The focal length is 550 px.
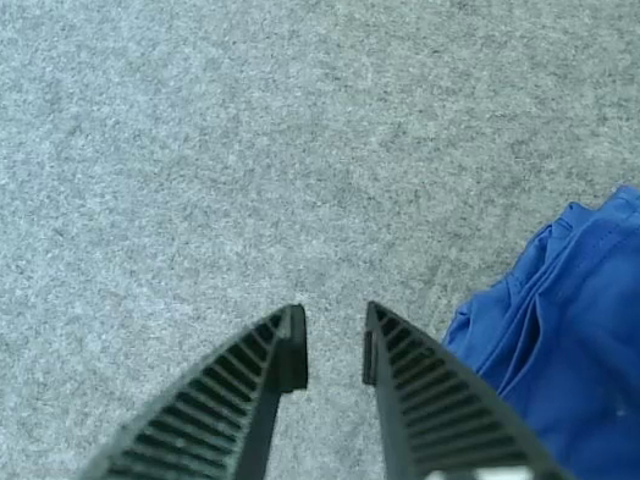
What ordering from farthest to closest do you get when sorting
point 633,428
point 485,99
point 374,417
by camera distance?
point 485,99, point 374,417, point 633,428

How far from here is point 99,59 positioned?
0.378m

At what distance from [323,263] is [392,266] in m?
0.039

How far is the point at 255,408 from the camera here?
100mm

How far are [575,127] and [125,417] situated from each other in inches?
11.55

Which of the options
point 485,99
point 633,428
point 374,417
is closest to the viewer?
point 633,428

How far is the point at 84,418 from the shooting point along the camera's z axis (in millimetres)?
303

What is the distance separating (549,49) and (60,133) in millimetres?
310

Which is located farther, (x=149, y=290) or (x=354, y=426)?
(x=149, y=290)

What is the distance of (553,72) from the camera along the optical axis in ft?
1.042

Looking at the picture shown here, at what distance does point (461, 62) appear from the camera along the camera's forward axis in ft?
1.084

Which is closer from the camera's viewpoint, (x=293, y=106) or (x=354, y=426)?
(x=354, y=426)

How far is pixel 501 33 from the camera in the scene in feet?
1.088

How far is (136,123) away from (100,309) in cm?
12.0

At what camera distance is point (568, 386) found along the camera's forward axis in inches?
9.28

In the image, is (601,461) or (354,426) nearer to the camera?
(601,461)

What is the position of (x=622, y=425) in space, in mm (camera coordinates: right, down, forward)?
(128, 79, 232)

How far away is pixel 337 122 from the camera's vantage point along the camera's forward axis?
33.3 centimetres

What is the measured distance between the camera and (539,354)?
23.7 centimetres

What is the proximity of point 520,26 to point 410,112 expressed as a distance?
0.285 ft

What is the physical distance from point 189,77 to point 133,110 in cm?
4.2

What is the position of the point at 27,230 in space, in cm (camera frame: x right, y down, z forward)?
(-17.9, -0.6, 34.5)

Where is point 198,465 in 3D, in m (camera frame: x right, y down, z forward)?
(-0.018, 0.034, 0.084)
